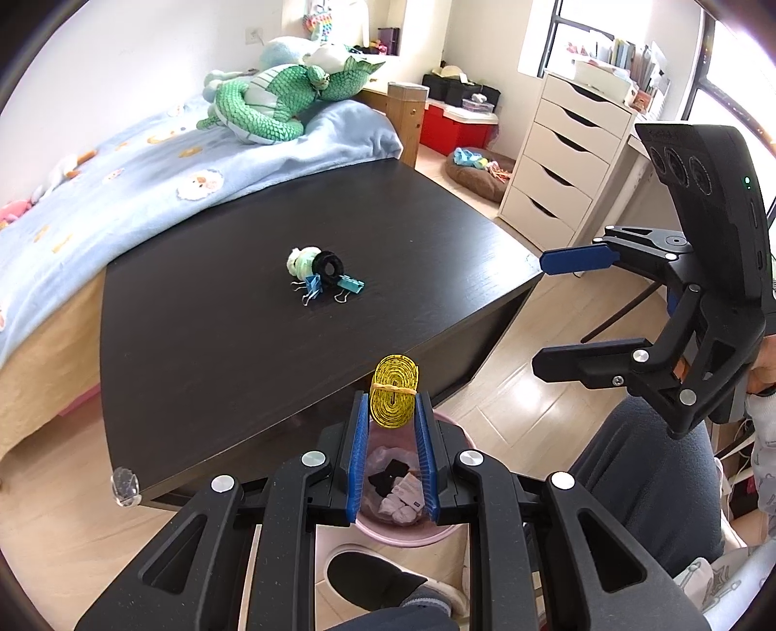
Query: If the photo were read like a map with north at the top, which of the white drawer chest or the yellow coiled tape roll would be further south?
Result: the yellow coiled tape roll
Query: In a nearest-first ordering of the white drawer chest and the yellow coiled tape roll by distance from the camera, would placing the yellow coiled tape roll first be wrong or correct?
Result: correct
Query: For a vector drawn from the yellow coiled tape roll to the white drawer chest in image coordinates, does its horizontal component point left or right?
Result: right
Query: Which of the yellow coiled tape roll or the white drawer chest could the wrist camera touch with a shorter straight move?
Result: the yellow coiled tape roll
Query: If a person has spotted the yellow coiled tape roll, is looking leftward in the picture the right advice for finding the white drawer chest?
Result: no
